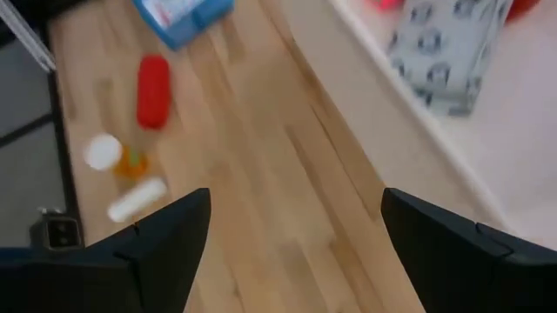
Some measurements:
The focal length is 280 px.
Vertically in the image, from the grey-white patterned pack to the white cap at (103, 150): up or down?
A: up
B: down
B
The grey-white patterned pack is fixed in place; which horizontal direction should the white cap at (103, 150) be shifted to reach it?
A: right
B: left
A
